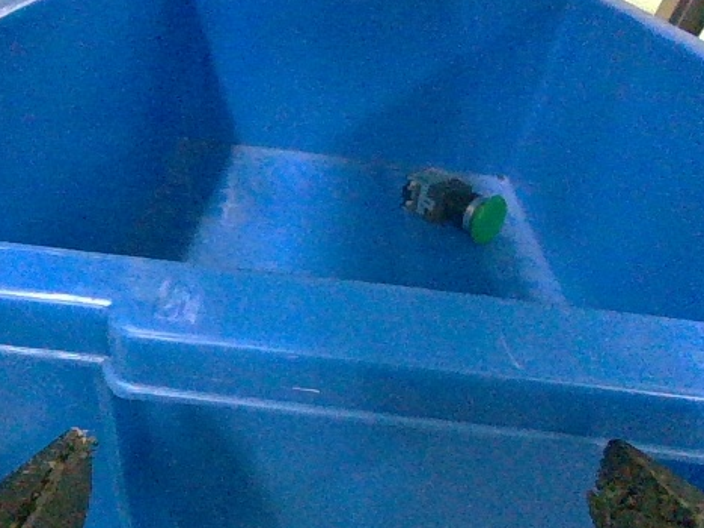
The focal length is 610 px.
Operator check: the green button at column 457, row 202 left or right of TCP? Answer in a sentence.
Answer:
To grasp the green button at column 457, row 202, the jaws have to slide right.
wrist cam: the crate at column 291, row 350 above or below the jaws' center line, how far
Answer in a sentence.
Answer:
The end-effector-frame vertical offset from the gripper line to the crate at column 291, row 350 comes out to 1.6 cm up.
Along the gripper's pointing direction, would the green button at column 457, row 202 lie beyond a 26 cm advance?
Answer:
yes
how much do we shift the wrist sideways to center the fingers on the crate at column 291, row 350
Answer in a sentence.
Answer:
The left/right displacement of the crate at column 291, row 350 relative to the tool tip is 0.8 cm left.
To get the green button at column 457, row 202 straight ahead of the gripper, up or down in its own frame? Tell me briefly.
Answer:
It's down in the gripper's frame.
